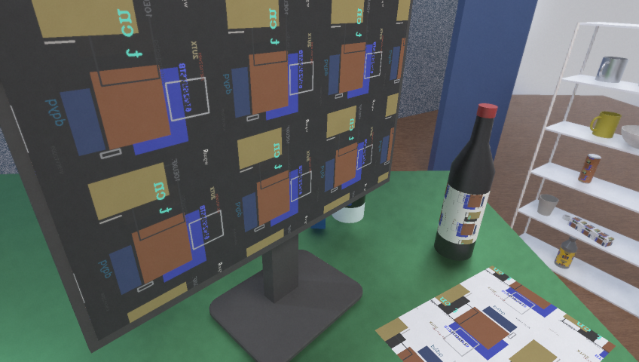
| distance the monitor at (200,151) to the surface at (96,93) | 4.4 in |
| more distant: the monitor at (200,151) or the bottle at (467,191) | the bottle |
| the surface at (225,241) camera range | 17.6 in |
| farther from lens, the surface at (267,332) or the surface at (140,197) | the surface at (267,332) |
| depth difference (the surface at (486,283) farther than the surface at (96,93)) | 14.4 in |
| the surface at (486,283)–the surface at (267,332) distance | 15.8 in |
